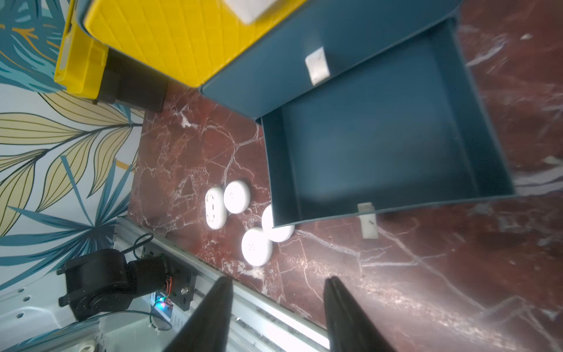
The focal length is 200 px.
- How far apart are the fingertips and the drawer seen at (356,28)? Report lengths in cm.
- Around 15.7 cm.
